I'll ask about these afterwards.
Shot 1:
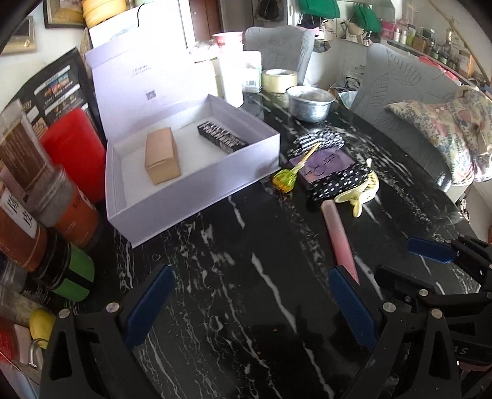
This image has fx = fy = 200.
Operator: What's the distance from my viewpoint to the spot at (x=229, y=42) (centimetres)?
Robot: 41.3 cm
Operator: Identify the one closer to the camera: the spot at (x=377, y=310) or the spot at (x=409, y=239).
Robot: the spot at (x=377, y=310)
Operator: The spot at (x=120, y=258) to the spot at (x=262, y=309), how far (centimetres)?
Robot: 18.0 cm
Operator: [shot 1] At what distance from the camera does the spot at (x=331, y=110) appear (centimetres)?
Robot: 39.8 cm
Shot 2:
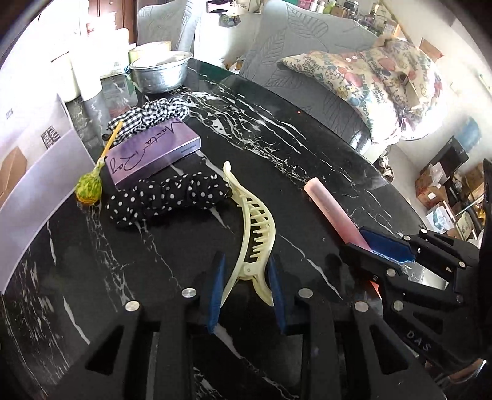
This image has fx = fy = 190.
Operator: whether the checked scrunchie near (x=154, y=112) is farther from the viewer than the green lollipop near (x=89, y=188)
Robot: yes
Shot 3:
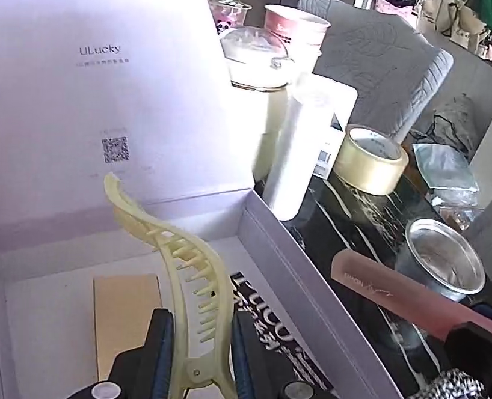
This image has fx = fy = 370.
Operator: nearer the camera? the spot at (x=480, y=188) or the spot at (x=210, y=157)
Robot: the spot at (x=210, y=157)
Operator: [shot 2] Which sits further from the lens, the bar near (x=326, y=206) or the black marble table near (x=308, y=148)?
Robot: the black marble table
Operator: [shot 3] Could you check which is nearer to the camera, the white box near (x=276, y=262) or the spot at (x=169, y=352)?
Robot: the spot at (x=169, y=352)
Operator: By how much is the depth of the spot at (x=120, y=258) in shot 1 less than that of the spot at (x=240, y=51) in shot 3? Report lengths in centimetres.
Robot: 12.5 cm
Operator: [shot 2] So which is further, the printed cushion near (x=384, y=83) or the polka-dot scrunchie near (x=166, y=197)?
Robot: the printed cushion
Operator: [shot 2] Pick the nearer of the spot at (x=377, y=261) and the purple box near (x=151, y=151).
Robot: the spot at (x=377, y=261)
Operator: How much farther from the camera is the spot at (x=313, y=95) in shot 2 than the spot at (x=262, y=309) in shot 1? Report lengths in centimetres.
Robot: 19.5 cm
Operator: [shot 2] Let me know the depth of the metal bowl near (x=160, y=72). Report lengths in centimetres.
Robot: 18.8 cm
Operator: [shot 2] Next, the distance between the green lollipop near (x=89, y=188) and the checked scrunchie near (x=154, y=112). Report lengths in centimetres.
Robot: 9.8 cm
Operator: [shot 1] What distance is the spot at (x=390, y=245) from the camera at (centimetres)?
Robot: 18.3 cm
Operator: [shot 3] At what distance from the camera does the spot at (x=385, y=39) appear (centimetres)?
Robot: 65.3 cm
